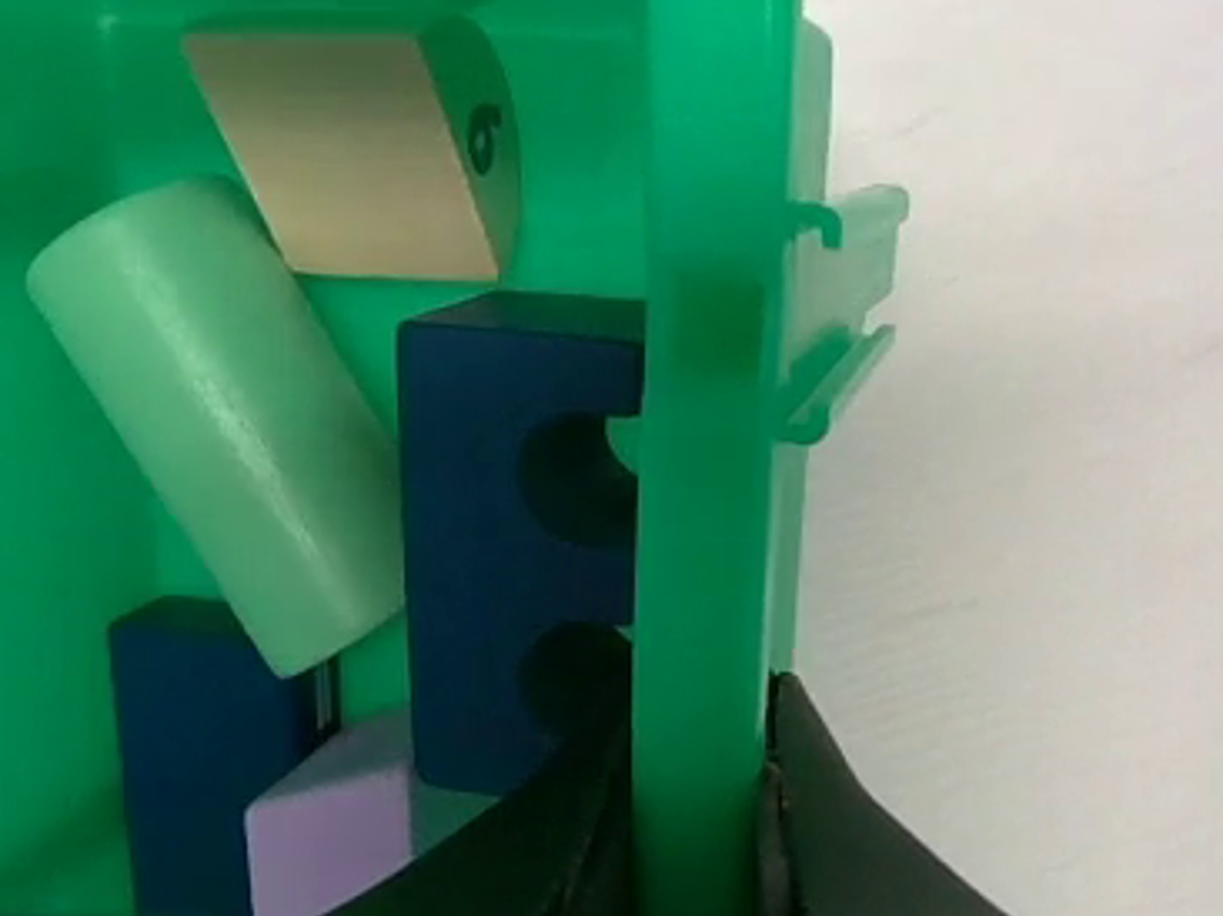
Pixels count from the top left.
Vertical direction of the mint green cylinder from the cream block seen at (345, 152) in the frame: down
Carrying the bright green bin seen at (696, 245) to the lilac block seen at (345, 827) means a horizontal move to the left in the frame.
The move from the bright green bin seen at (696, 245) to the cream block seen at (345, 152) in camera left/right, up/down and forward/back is 4.4 cm left, 2.5 cm up and 5.7 cm forward.
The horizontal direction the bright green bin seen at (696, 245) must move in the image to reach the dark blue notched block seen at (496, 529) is left.
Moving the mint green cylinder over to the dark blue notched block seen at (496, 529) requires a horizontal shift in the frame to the right.
